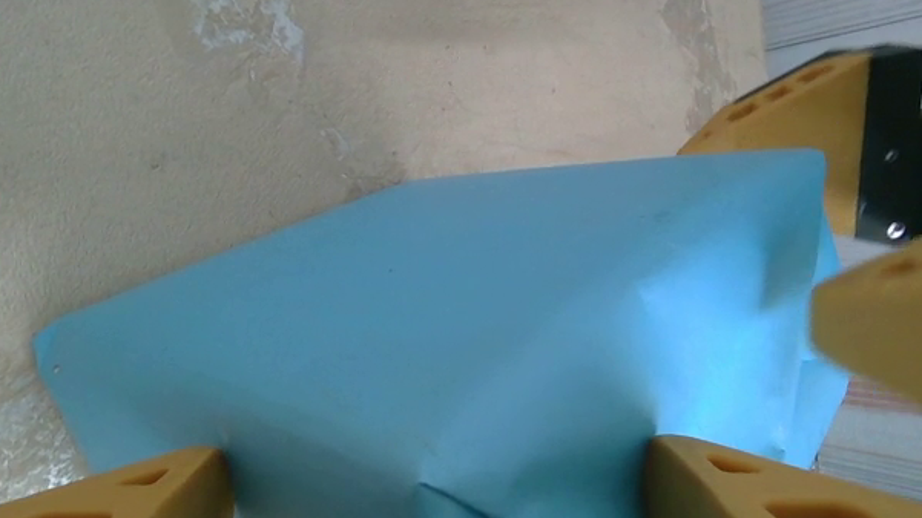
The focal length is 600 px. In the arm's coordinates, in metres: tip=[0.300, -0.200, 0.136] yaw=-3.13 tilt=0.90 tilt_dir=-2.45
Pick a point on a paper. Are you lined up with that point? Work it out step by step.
Paper: at (476, 330)
Spot straight below the gripper: (430, 467)
Offset right in the image ≈ -0.001 m
Offset up in the image ≈ 0.022 m
Image right, in the arm's axes = (cos(yaw), sin(yaw)) = (cos(-3.13), sin(-3.13)) = (-1.000, -0.012)
Image up, in the arm's axes = (-sin(yaw), cos(yaw)) = (0.012, -1.000)
Move = offset right * image right + offset up * image up = -0.001 * (-1.000, -0.012) + 0.022 * (0.012, -1.000) = (0.001, -0.022) m
Goal = tip + move = (0.300, -0.200) + (0.001, -0.022) = (0.301, -0.222) m
Distance to move = sqrt(0.001^2 + (-0.022)^2) = 0.022 m
Lined up (within 0.02 m)? 0.022 >= 0.02, so no
